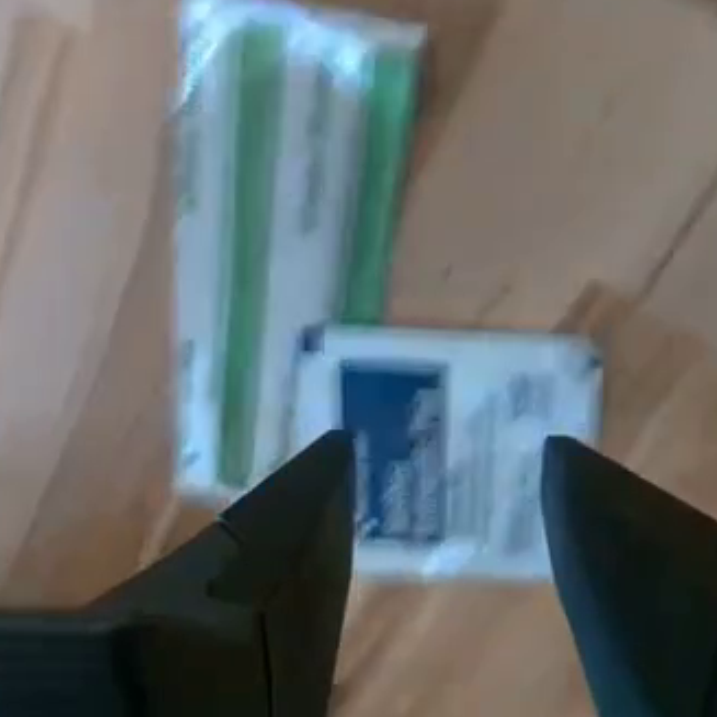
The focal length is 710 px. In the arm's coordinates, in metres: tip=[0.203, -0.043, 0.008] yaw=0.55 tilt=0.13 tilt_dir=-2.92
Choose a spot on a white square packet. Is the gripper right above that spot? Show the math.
White square packet: pixel (454, 441)
Where the gripper would land: (466, 432)
Offset right in the picture ≈ -0.002 m
Offset up in the picture ≈ -0.002 m
Picture right, in the arm's axes = (cos(yaw), sin(yaw)) = (cos(0.55), sin(0.55)) = (0.853, 0.523)
Picture up, in the arm's axes = (-sin(yaw), cos(yaw)) = (-0.523, 0.853)
Move = offset right × picture right + offset up × picture up = -0.002 × (0.853, 0.523) + (-0.002) × (-0.523, 0.853) = (-0.001, -0.003) m
New position = tip + move = (0.203, -0.043) + (-0.001, -0.003) = (0.202, -0.046) m
Distance to move = √((-0.001)² + (-0.003)²) = 0.003 m
Lined up (within 0.02 m)? 0.003 < 0.02, so yes
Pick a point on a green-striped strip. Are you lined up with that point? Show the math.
Green-striped strip: pixel (277, 209)
Where the gripper would land: (466, 432)
Offset right in the picture ≈ -0.032 m
Offset up in the picture ≈ 0.038 m
Picture right, in the arm's axes = (cos(yaw), sin(yaw)) = (cos(0.55), sin(0.55)) = (0.853, 0.523)
Picture up, in the arm's axes = (-sin(yaw), cos(yaw)) = (-0.523, 0.853)
Move = offset right × picture right + offset up × picture up = -0.032 × (0.853, 0.523) + 0.038 × (-0.523, 0.853) = (-0.047, 0.016) m
New position = tip + move = (0.203, -0.043) + (-0.047, 0.016) = (0.156, -0.027) m
Distance to move = √((-0.047)² + 0.016²) = 0.050 m
Lined up (within 0.02 m)? 0.050 ≥ 0.02, so no
